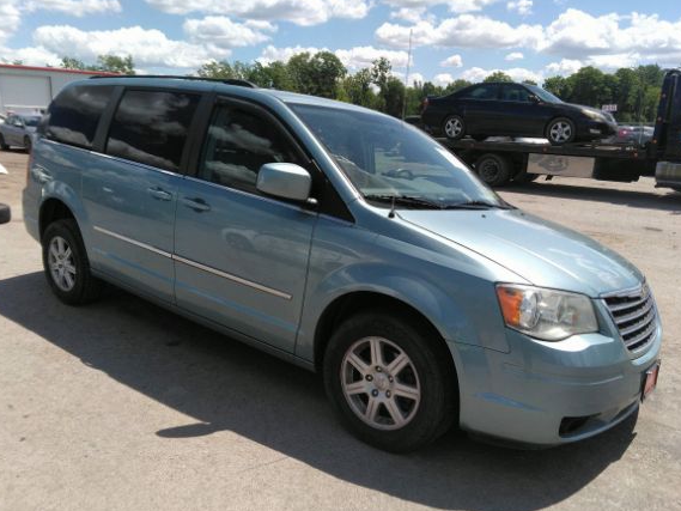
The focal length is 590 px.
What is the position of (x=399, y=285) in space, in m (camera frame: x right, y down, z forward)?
(0.28, 0.14, 2.85)

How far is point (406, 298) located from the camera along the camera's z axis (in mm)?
2820

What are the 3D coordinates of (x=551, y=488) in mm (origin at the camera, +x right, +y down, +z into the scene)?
(1006, 1114, 2817)

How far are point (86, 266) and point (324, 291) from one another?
2.57 metres

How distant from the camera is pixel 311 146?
3362 mm

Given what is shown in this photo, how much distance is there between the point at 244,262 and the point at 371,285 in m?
0.90

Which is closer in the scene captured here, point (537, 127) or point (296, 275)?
point (296, 275)

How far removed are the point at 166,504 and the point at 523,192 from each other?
14.2 metres

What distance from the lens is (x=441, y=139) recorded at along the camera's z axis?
16361 mm

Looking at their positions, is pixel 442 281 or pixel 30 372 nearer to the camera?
pixel 442 281

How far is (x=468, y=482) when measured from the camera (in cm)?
283

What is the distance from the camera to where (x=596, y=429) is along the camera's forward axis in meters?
2.80

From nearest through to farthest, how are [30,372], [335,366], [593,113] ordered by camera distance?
1. [335,366]
2. [30,372]
3. [593,113]

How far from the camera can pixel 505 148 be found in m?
15.5

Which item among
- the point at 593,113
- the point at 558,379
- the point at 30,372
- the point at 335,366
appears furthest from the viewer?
the point at 593,113

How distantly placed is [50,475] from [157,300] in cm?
163

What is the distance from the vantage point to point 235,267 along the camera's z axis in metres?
3.54

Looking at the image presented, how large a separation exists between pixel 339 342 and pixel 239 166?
1276 millimetres

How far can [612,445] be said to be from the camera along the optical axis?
10.5ft

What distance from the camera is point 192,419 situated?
3297 mm

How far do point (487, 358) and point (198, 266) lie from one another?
76.7 inches

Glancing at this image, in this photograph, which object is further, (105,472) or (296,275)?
(296,275)

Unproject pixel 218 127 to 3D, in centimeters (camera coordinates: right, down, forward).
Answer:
(-78, -82, 382)
